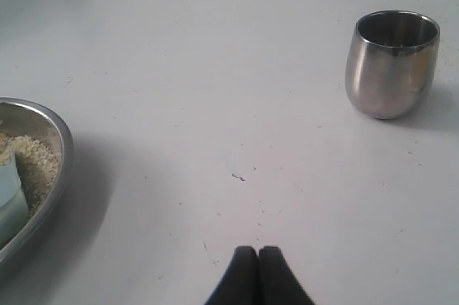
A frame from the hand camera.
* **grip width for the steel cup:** 0.070 meters
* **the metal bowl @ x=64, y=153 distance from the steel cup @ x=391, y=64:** 0.259 meters
